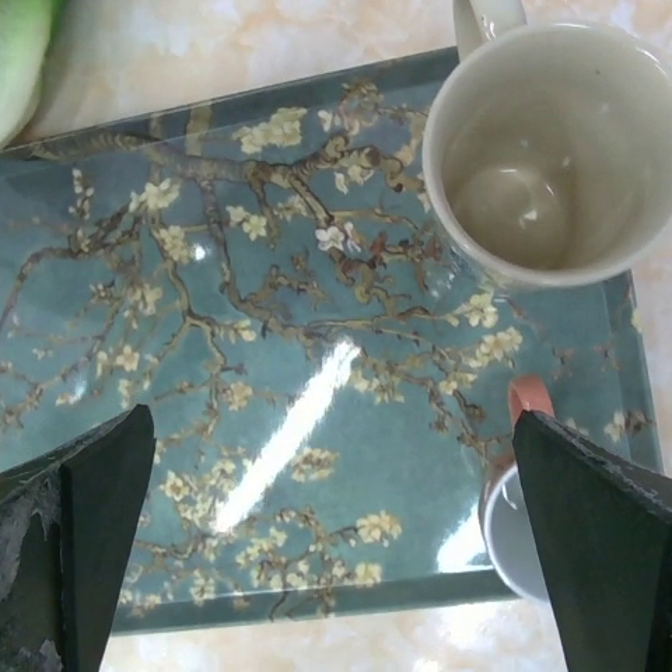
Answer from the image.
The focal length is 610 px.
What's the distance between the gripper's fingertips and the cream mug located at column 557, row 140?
20.9 centimeters.
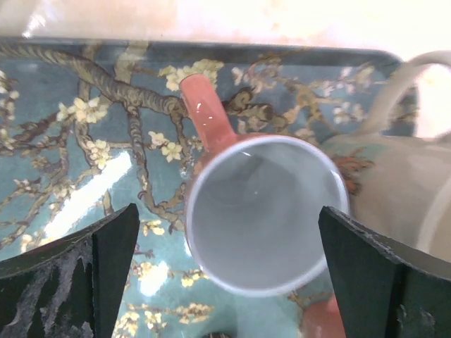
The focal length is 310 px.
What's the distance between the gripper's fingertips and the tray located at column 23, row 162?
16.4 centimeters.
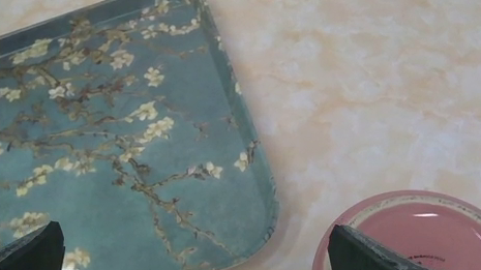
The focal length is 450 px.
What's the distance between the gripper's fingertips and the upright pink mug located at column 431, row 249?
9.7 centimeters.
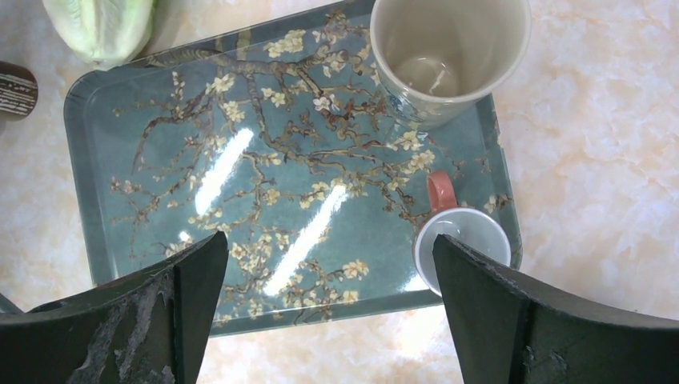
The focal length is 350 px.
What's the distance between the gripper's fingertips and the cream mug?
24.2 centimeters.
